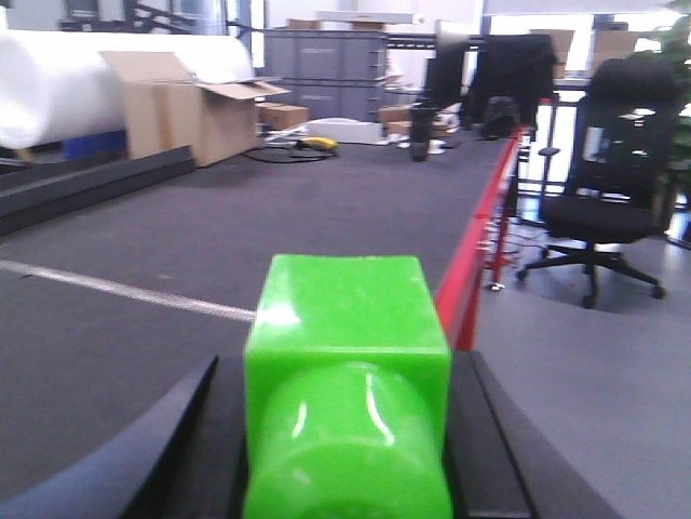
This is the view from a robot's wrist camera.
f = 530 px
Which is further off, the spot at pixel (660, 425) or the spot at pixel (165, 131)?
the spot at pixel (660, 425)
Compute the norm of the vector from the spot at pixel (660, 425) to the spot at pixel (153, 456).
about 250 centimeters
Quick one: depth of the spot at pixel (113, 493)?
about 7 centimeters
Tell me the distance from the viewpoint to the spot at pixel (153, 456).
about 8 centimeters
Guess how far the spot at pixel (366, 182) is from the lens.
about 148 centimeters
